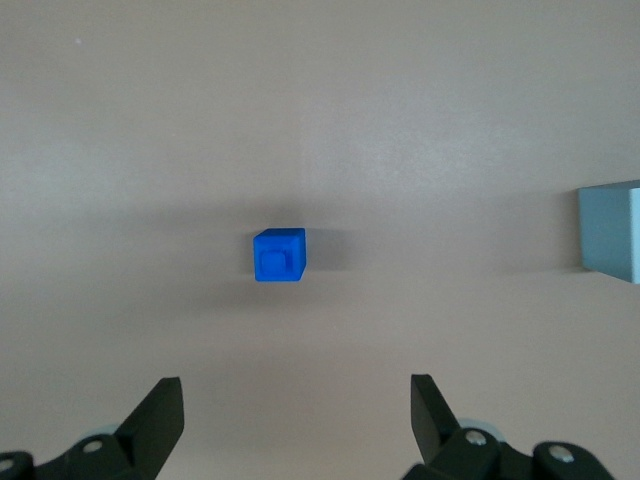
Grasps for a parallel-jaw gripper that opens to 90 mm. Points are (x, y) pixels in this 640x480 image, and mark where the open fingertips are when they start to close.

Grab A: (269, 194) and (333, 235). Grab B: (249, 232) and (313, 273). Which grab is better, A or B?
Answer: B

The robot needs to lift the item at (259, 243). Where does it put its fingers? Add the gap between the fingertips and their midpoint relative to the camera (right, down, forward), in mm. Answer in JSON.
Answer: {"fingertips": [[249, 255], [313, 255]], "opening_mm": 65, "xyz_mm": [-44, 15, 396]}

